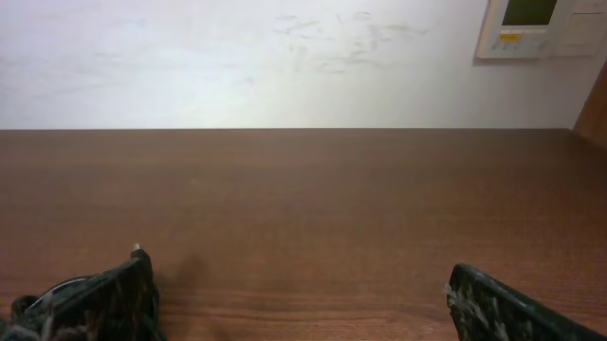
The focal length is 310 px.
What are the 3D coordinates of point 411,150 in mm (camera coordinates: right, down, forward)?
(198, -34, 551)

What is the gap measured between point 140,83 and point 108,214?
29.3 centimetres

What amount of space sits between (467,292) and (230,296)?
24.8cm

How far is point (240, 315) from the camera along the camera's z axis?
0.890ft

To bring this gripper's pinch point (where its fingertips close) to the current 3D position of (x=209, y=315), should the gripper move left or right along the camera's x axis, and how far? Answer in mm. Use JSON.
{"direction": "left", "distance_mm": 81}

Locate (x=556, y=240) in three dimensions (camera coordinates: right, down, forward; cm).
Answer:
(29.6, 8.2, 35.3)

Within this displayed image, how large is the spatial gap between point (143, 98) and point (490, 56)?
2.133ft

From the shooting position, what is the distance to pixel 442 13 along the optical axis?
52.0cm

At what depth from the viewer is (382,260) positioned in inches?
12.91

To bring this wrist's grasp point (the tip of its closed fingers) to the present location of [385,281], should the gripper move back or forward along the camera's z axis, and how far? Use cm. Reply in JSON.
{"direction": "forward", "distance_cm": 20.9}

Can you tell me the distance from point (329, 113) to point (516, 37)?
1.143 feet

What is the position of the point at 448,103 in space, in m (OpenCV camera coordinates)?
(0.289, -0.129, 0.601)

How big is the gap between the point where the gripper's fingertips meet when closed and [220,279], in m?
0.237

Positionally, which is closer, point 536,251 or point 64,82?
point 536,251

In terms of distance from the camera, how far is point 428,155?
533 mm

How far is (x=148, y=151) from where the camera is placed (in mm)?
546

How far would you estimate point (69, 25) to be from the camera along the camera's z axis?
0.526m

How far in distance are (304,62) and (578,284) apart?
1.585 ft

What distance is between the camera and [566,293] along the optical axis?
29.2 cm

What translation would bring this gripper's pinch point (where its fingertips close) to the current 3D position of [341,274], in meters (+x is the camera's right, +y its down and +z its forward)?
(0.042, 0.072, 0.217)

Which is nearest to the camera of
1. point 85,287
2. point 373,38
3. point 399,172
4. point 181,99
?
point 85,287

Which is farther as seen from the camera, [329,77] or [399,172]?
[329,77]

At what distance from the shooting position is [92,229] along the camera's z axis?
368 mm

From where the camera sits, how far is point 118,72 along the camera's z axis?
567 mm

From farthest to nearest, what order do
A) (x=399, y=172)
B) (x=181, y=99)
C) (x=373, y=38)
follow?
(x=181, y=99), (x=373, y=38), (x=399, y=172)

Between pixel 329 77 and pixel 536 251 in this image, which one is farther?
pixel 329 77

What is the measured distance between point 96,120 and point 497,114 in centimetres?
80.5
